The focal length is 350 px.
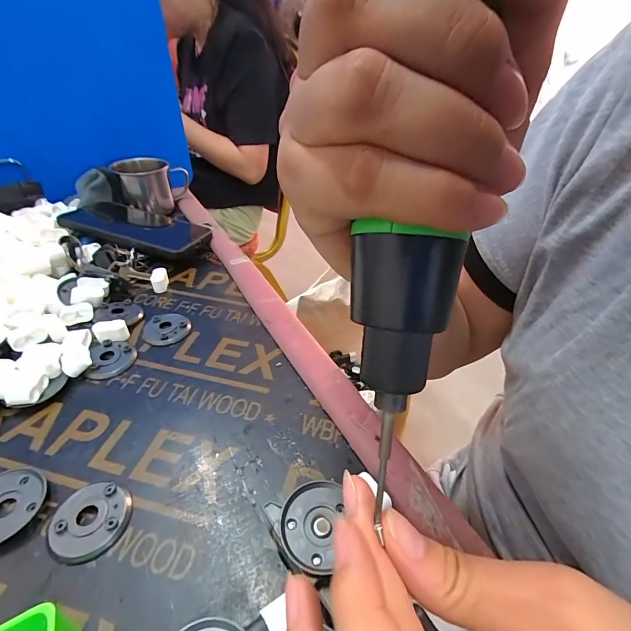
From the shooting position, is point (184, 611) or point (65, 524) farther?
point (65, 524)

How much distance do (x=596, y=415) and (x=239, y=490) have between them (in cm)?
19.7

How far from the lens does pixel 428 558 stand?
0.377 feet

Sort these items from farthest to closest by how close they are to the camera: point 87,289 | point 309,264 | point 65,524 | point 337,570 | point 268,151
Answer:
point 309,264 → point 268,151 → point 87,289 → point 65,524 → point 337,570

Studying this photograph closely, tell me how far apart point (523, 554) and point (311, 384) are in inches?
7.04

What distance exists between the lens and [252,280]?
38.0 centimetres

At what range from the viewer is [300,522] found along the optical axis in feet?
0.59

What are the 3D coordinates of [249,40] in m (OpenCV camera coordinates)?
(-0.156, -0.653, 0.834)

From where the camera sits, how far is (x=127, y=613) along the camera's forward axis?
0.17 meters

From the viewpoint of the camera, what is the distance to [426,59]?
7.5cm

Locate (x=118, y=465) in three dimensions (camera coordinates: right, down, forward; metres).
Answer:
(-0.126, 0.096, 0.226)

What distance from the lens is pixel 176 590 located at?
177 mm

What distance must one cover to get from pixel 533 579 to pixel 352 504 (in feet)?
0.19

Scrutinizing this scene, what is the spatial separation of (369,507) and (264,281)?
28.0 centimetres

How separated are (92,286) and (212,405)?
0.587ft

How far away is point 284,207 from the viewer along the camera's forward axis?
1092 millimetres

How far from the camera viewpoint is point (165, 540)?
0.19 metres

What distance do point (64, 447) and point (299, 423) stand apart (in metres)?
0.16

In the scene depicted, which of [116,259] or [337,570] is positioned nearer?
[337,570]

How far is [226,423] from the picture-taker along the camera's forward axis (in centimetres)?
25.2

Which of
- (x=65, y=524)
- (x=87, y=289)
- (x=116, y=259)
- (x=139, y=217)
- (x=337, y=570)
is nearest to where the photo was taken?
(x=337, y=570)

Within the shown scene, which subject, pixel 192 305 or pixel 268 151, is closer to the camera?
pixel 192 305

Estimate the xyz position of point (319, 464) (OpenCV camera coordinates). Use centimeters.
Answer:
(0.3, 9.8, 23.1)
